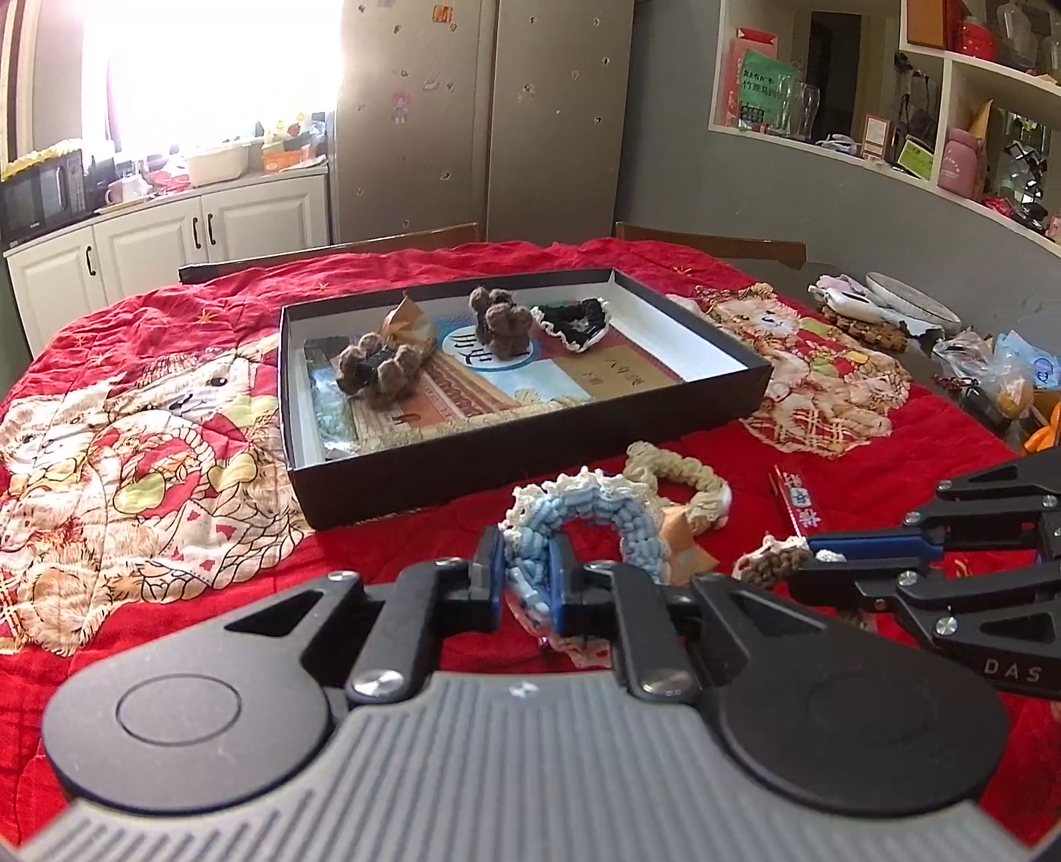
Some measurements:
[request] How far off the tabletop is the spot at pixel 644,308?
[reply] 0.016 m
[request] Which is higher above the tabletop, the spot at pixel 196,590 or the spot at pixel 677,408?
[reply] the spot at pixel 677,408
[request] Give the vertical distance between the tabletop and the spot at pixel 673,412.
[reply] 0.021 m
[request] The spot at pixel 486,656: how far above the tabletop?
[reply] 0.000 m
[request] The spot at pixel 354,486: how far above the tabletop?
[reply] 0.023 m
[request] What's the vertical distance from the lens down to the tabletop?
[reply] 0.184 m
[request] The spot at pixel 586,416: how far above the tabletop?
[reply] 0.034 m
